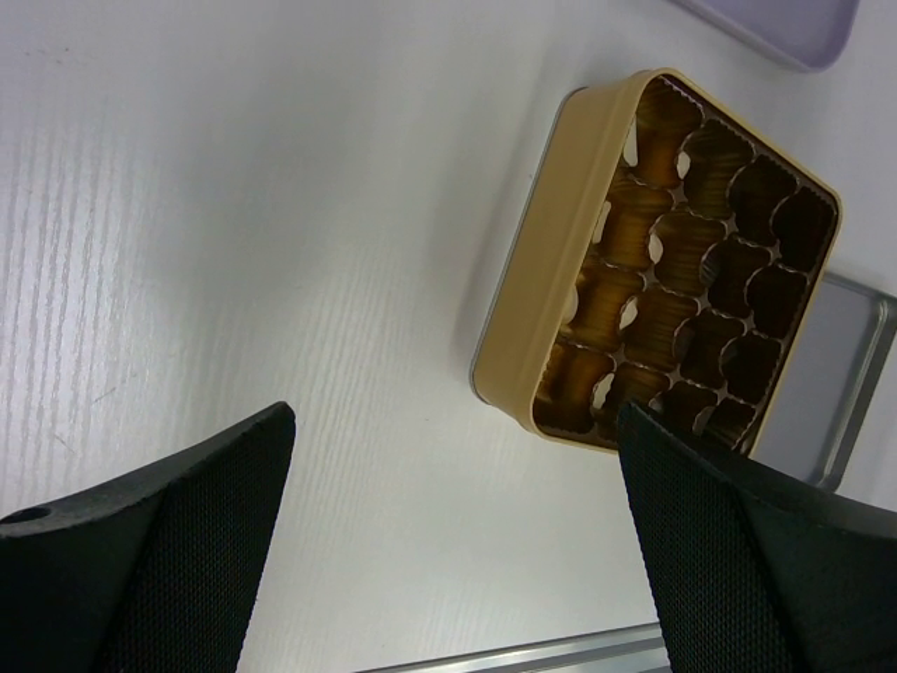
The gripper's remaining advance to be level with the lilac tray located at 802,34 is 12 inches.
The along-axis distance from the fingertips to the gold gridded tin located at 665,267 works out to 6 inches.
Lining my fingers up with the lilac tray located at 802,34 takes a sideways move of 9 inches right.
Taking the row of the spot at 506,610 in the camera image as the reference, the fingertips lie above it.
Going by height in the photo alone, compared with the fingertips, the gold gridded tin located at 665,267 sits higher.
